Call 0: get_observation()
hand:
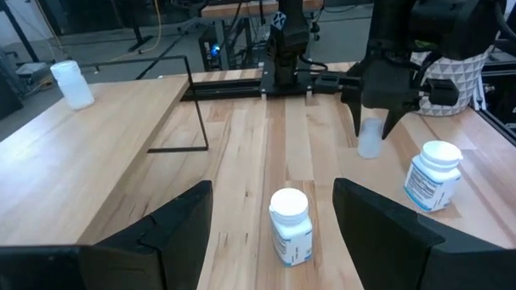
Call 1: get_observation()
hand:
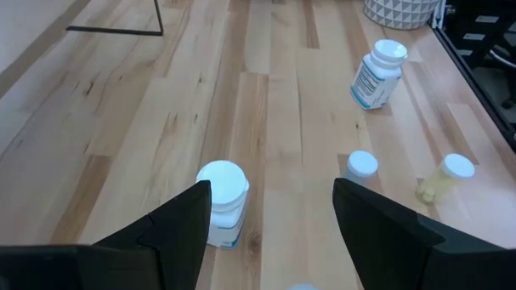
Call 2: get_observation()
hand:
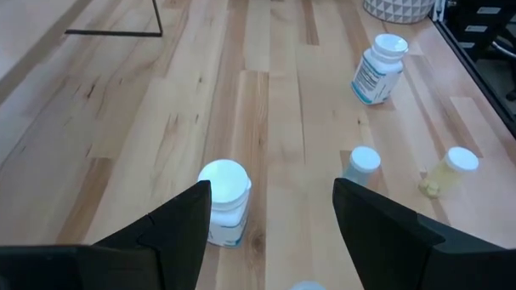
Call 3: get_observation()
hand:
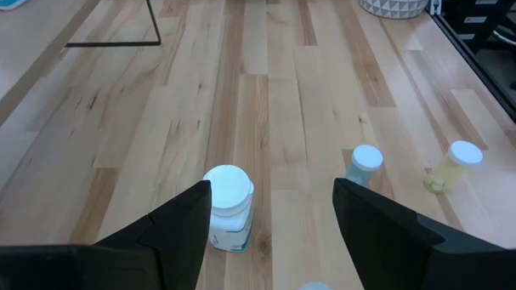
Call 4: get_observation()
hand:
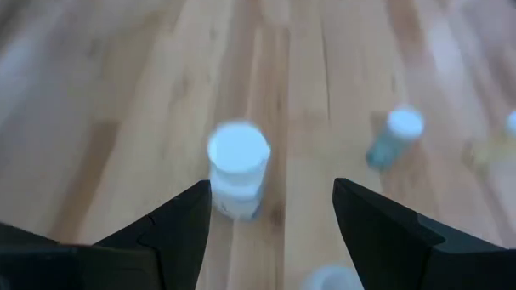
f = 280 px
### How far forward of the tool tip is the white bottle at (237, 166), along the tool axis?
6.1 centimeters or so.

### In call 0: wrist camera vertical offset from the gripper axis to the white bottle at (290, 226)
Shift 12.4 centimeters down to line up.

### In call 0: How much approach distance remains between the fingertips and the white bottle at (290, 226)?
It's 14.5 centimeters.

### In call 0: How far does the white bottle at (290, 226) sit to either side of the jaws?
I'd say 3.6 centimeters to the right.

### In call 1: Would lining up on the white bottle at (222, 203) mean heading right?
no

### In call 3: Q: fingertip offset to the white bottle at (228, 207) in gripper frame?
Shift 2.4 centimeters to the left, 5.7 centimeters down and 7.8 centimeters forward.

